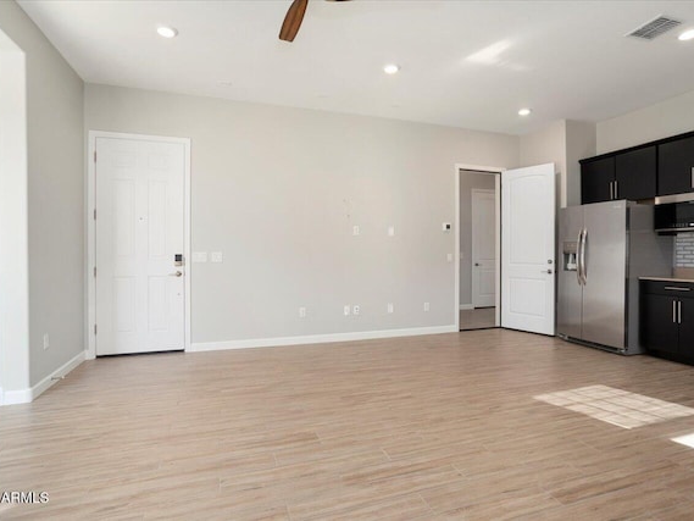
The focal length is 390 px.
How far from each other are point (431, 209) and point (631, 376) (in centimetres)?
313

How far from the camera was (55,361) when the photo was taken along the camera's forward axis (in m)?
3.62

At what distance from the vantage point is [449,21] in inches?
124

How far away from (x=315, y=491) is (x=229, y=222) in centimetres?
352

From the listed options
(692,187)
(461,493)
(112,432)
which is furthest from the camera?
(692,187)

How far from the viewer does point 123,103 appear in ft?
14.7

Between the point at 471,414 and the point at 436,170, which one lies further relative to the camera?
the point at 436,170

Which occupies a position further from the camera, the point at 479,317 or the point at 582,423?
the point at 479,317

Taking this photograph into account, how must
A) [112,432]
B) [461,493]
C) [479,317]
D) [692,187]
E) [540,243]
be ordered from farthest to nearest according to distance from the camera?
[479,317] → [540,243] → [692,187] → [112,432] → [461,493]

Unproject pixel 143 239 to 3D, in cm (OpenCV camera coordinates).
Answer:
(-233, -24, 455)

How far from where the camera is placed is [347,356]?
448 cm

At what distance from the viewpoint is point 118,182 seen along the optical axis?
14.7 ft

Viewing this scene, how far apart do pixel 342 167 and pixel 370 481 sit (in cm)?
405

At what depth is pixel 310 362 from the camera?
166 inches

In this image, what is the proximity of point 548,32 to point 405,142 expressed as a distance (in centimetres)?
249

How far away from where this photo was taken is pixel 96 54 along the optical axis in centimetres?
371

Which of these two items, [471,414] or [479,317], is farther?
[479,317]

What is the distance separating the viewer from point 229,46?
11.7ft

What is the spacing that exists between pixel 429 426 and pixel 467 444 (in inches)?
12.3

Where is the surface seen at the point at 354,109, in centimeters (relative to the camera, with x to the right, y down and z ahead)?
(10, -197, 514)

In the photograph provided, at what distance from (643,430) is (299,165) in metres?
4.28

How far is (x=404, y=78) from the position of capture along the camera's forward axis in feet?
13.8

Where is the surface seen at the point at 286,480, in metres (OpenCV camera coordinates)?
(-0.31, 1.12, 2.02)
